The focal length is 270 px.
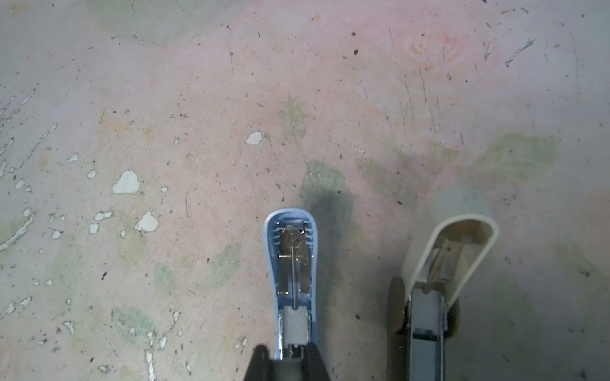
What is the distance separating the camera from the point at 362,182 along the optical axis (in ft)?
0.595

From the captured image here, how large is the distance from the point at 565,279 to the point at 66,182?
33.4 cm

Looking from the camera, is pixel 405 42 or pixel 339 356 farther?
pixel 405 42

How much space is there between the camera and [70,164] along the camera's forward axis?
7.82 inches

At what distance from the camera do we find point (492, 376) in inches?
5.80

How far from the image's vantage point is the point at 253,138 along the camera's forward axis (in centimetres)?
19.5

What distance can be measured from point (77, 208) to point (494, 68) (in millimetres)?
312

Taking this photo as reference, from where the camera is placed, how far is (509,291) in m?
0.159

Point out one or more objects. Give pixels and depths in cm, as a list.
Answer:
- blue stapler (293, 268): 14.7 cm
- cream stapler (428, 327): 13.8 cm

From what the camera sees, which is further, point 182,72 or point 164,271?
point 182,72

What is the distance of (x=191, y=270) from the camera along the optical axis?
0.170m

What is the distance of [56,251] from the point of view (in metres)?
0.179

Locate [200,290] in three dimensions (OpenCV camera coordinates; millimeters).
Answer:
(-68, 61, 166)

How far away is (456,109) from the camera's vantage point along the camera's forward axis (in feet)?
0.632

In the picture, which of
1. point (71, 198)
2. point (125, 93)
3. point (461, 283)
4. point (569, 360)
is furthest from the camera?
point (125, 93)

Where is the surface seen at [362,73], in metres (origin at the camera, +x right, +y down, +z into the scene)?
(0.041, -0.079, 0.205)

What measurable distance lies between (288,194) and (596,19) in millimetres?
235

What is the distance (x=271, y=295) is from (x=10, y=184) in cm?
22.7
